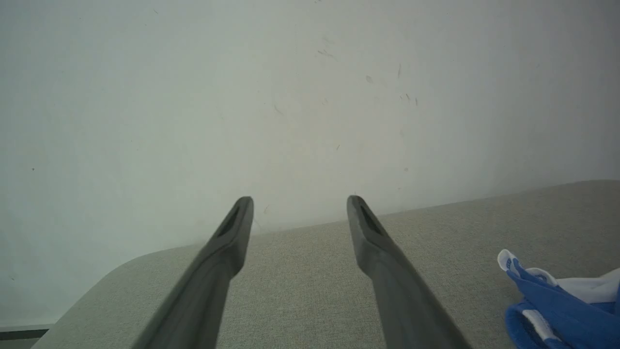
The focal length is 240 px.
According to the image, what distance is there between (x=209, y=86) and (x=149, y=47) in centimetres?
12.7

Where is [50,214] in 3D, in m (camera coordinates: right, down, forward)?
(-0.621, 0.117, 0.543)

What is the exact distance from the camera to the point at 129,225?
566 mm

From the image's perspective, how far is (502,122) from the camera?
535 mm

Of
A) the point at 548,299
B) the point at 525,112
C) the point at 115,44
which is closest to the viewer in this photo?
the point at 548,299

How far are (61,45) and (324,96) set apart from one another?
520mm

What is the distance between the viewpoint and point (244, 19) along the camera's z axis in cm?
43.9

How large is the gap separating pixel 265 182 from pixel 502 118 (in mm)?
563

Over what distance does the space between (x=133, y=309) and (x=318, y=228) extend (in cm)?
30.7

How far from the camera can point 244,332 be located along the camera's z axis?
0.259 metres

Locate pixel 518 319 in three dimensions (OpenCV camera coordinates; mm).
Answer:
(182, 132, 195)

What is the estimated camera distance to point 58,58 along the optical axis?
437mm

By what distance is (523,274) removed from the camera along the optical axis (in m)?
0.193

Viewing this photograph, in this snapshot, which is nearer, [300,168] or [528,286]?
[528,286]

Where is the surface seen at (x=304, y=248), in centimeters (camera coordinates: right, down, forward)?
(-0.6, 13.1, 38.2)

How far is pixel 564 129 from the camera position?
1.795 ft

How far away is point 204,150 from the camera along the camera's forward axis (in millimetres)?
516

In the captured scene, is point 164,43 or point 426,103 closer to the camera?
point 164,43

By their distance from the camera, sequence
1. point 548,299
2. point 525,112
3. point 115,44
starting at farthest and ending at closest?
point 525,112, point 115,44, point 548,299

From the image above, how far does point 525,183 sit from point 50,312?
138.0cm

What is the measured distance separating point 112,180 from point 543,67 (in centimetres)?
99.3

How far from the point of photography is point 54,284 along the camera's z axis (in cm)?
61.5

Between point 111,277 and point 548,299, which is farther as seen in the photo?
point 111,277
